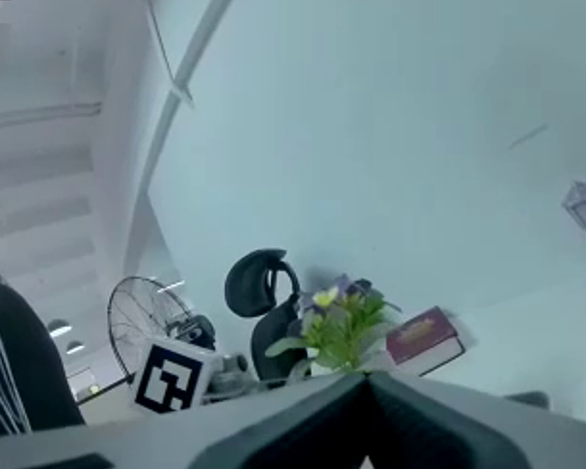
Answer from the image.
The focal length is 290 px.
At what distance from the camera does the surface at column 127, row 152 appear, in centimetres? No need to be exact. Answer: 205 centimetres, roughly.
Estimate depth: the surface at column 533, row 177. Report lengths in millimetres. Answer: Roughly 427 millimetres from the viewpoint.
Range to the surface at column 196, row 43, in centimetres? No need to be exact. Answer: Its depth is about 112 centimetres.
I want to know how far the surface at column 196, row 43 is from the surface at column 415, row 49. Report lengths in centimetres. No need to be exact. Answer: roughly 99 centimetres
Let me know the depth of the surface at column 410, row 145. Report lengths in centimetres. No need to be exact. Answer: Roughly 61 centimetres from the viewpoint.
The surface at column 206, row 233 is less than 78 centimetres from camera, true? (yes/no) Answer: No.
